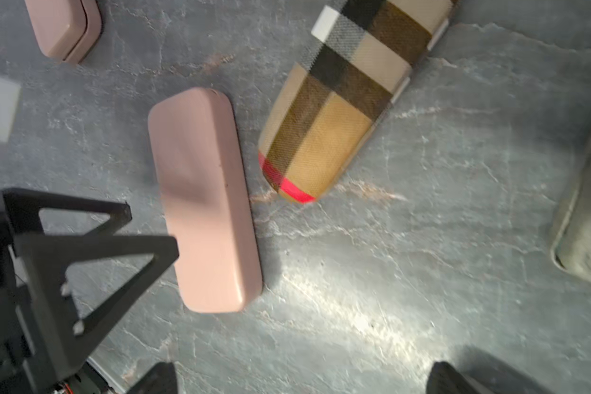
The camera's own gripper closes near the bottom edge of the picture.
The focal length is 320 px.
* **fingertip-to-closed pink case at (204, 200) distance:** 17 cm.
